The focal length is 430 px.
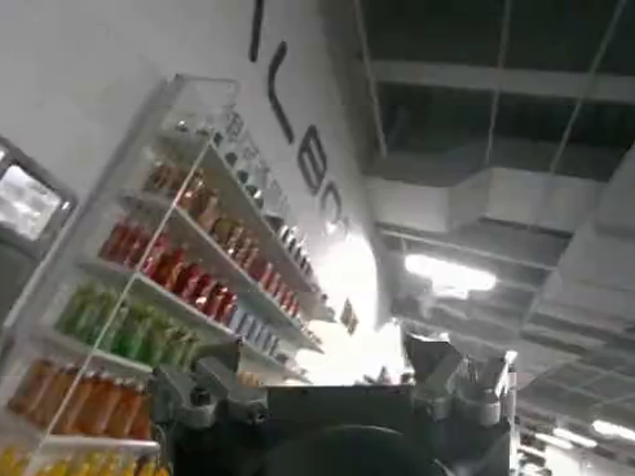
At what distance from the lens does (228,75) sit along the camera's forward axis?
7.967 feet

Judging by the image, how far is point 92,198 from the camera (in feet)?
5.760

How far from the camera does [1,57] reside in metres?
1.336

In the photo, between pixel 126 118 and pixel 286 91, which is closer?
pixel 126 118

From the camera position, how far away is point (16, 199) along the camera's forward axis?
25.20 inches

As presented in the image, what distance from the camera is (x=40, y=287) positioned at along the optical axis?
1606 mm

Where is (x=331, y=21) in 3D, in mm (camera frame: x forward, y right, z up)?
(3448, 111, 1728)

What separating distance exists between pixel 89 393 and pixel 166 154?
1.055 meters

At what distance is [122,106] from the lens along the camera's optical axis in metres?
1.805

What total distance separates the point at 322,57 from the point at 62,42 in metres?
2.283

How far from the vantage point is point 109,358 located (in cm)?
161.7

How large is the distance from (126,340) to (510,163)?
4.282 metres

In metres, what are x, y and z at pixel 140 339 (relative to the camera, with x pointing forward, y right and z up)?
(1.821, -0.768, -0.439)

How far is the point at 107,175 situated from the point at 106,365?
78.9cm

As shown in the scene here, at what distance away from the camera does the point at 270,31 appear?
106.99 inches

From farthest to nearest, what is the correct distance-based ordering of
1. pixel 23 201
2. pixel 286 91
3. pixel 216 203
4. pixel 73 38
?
pixel 286 91 → pixel 216 203 → pixel 73 38 → pixel 23 201

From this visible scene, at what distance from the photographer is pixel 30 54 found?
141.7 centimetres

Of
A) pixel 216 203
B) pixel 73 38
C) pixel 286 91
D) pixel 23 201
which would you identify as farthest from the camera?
pixel 286 91

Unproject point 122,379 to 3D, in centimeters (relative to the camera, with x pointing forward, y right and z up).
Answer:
(178.8, -83.5, -60.4)

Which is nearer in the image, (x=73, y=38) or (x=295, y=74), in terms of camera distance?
(x=73, y=38)

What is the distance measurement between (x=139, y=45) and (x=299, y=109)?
160.4cm

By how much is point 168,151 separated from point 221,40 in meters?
0.789

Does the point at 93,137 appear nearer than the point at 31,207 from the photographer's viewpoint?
No
